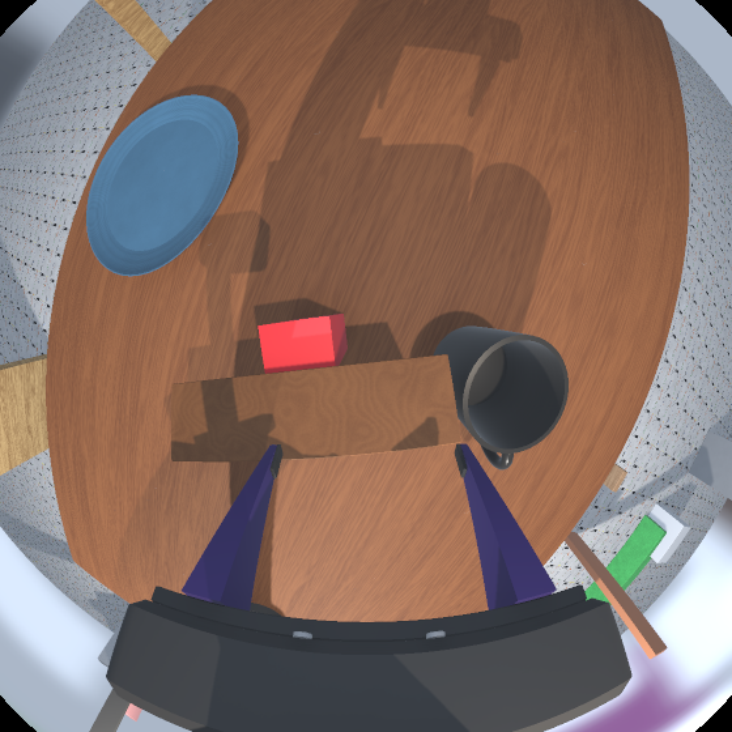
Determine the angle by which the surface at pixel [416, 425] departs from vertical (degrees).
64
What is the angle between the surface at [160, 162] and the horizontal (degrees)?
0
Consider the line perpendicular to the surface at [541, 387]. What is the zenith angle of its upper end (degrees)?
90
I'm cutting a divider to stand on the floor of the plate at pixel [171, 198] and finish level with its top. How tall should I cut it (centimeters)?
1.4
